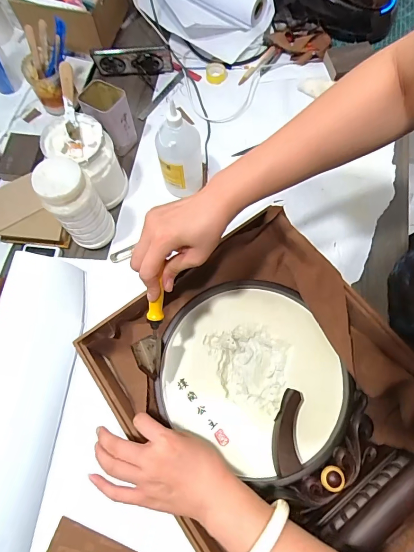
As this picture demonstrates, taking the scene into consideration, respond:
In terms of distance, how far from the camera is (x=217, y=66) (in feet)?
2.770

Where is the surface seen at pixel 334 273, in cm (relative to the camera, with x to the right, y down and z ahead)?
(18.1, -0.3, 47.8)

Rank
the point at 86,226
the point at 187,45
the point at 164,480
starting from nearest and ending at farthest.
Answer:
the point at 164,480, the point at 86,226, the point at 187,45

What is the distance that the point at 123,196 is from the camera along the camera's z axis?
69.5 cm

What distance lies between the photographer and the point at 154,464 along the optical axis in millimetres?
355

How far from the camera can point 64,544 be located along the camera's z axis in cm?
49.8

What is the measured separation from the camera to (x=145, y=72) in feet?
2.763

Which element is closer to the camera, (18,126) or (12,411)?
(12,411)

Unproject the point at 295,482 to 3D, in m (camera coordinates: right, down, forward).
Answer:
(0.116, 0.269, 0.438)

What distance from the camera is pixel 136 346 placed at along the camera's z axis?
1.437 feet

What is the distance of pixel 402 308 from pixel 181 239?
345 millimetres

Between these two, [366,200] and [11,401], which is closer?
[11,401]

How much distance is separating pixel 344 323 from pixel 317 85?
0.635m

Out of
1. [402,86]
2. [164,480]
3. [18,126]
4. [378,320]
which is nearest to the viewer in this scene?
[402,86]

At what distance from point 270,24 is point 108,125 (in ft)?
2.073

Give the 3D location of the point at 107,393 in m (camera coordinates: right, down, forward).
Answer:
(-0.129, 0.153, 0.438)

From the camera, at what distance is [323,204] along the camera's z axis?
65.9cm

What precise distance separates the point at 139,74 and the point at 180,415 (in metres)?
0.808

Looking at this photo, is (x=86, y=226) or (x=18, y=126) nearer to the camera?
(x=86, y=226)

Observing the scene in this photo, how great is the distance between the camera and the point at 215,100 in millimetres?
885

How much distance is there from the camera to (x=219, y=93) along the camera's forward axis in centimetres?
87.0

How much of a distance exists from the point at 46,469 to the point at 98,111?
2.135ft

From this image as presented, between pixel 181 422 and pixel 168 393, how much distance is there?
1.71 inches
